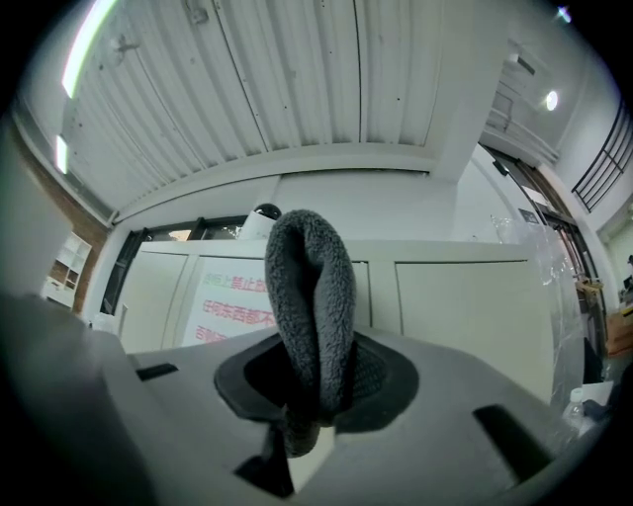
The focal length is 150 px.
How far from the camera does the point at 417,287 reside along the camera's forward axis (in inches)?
5.70

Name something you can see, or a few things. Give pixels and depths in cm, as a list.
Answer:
- cloth (308,317): 7.1 cm

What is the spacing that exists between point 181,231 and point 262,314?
7.062ft

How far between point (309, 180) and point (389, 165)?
568 millimetres

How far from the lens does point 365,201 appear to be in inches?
32.93

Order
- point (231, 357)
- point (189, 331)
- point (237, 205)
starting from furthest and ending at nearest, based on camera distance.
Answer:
point (237, 205) > point (189, 331) > point (231, 357)

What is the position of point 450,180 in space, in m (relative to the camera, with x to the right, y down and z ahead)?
(0.945, -0.486, 0.802)

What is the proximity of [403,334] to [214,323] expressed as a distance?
21.8 cm

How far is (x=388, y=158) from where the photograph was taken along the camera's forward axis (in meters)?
0.854

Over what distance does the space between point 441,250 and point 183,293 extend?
378mm

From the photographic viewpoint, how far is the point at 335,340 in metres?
0.066

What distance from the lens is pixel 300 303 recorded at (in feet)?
0.232

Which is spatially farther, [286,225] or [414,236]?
[414,236]

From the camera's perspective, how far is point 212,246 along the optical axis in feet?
0.717

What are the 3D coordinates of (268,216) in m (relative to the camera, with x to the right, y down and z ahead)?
(-0.092, -0.059, 0.270)

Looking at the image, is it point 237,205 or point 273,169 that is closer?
point 273,169

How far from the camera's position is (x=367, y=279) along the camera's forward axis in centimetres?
15.9

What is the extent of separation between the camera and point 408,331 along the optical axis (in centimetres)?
12.5
